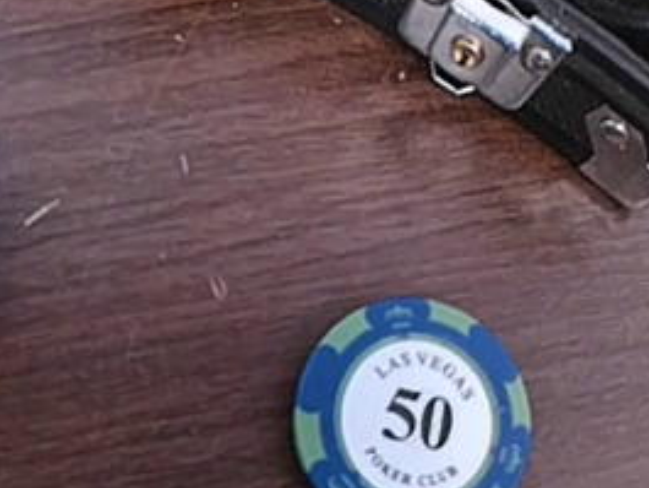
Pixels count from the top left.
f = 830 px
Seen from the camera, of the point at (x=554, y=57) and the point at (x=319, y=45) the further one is the point at (x=319, y=45).
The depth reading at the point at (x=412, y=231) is 0.147 m.
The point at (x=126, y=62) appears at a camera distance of 0.146 m.
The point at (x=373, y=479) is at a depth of 0.123 m.
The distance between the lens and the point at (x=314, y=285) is 0.139 m.
